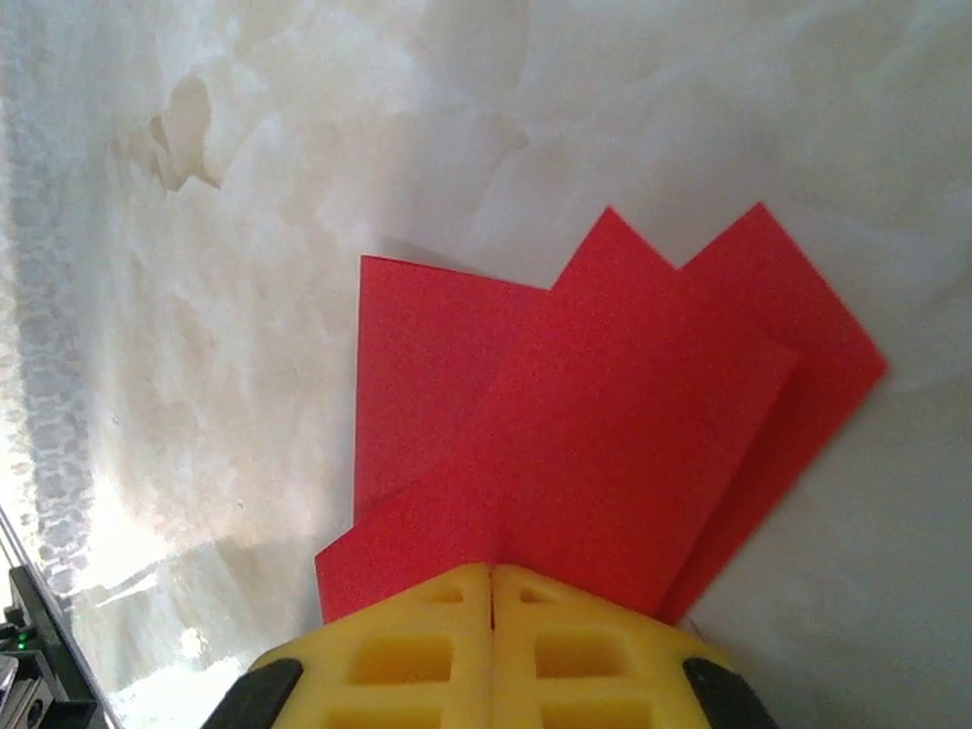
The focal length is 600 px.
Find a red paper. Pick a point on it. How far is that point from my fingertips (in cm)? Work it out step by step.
Where the fingertips would meet: at (490, 596), depth ≈ 9.3 cm
Red paper: at (623, 410), depth ≈ 7.2 cm
Ahead = object depth − fingertip depth = 7.2 − 9.3 = -2.1 cm
Right of the fingertips ≈ 1.6 cm
Down from the fingertips ≈ -3.1 cm
Distance = √(ahead² + right² + down²) = √((-2.1)² + 1.6² + (-3.1)²) = 4.1 cm
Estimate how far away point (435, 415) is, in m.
0.095
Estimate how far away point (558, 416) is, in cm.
7.8
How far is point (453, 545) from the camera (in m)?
0.095
